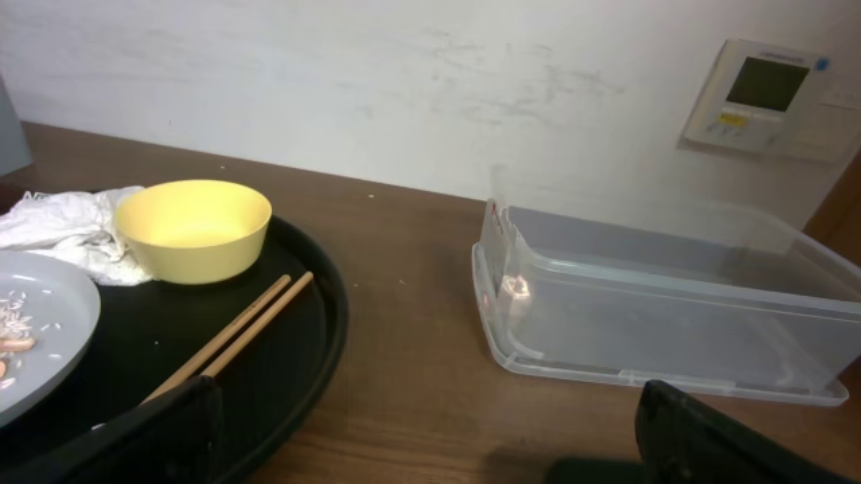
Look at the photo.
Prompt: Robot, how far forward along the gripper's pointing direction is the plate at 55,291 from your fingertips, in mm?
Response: 199 mm

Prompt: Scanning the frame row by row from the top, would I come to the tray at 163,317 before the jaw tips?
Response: yes

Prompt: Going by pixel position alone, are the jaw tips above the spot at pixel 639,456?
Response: yes

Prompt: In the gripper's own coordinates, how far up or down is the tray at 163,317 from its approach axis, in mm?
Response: 116 mm down

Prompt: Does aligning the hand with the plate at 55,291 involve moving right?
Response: no

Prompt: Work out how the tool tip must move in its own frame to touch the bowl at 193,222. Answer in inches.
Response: 8.8 in left, 3.3 in down, 12.1 in forward

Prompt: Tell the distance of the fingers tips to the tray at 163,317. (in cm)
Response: 30.2 cm

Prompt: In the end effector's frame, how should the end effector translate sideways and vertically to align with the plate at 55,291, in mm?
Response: 273 mm left, 94 mm down

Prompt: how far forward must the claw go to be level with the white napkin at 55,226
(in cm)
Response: 23.9 cm

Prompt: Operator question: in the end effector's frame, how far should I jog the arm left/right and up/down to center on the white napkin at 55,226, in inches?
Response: 11.5 in left, 2.3 in down

